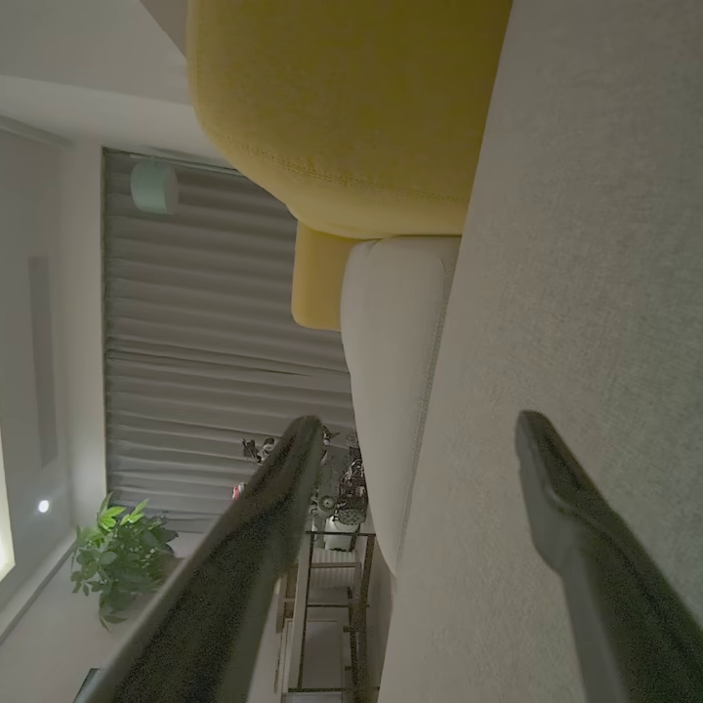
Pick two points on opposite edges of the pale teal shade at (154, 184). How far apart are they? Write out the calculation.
Actual span ≈ 31.0 cm
Endpoints: (154, 160), (154, 213)
Span in pixels = 213 − 160 = 53 px
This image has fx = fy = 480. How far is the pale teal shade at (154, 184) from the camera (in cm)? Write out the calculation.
Depth = focal length × actual span / span in pixels = 480 × 31.0 / 53 = 280.8 cm
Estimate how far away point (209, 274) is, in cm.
361.6
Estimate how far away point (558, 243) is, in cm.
23.3
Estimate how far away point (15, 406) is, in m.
3.19
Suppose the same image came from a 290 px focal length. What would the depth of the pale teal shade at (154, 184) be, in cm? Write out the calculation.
Depth = focal length × actual span / span in pixels = 290 × 31.0 / 53 = 169.6 cm
